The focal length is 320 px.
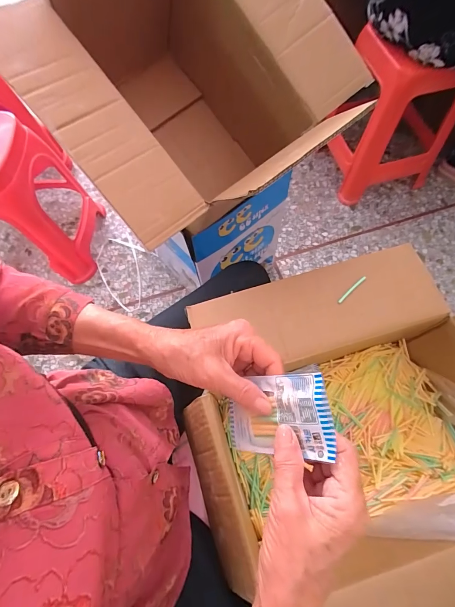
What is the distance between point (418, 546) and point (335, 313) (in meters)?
0.312

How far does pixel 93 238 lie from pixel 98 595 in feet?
4.018

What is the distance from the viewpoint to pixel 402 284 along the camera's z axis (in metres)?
0.488

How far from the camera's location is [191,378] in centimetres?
26.5

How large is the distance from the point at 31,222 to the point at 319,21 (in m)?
0.863

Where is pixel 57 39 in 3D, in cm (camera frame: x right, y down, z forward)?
(-23.8, -37.0, 44.3)

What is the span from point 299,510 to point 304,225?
1156 mm

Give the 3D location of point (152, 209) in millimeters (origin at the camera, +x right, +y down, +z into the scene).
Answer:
(-110, -139, 464)

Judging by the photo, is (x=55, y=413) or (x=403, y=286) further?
(x=403, y=286)

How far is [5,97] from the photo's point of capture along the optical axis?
3.496 feet

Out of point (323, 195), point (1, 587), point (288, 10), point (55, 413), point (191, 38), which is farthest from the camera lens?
point (323, 195)

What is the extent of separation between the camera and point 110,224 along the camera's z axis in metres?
1.283

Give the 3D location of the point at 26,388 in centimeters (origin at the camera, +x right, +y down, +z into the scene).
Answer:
(-14.6, 6.1, 22.9)

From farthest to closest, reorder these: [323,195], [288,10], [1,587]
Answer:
[323,195]
[288,10]
[1,587]

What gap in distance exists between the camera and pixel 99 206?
130.2 centimetres

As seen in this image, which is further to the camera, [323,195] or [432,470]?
[323,195]

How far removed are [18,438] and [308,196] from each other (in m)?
1.300

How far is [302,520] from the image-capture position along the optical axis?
0.209 meters

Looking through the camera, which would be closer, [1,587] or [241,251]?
[1,587]

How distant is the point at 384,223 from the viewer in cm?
124.4

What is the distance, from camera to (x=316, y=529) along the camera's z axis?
8.11 inches

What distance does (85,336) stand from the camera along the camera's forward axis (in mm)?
304

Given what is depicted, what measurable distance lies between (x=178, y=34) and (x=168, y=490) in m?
0.867
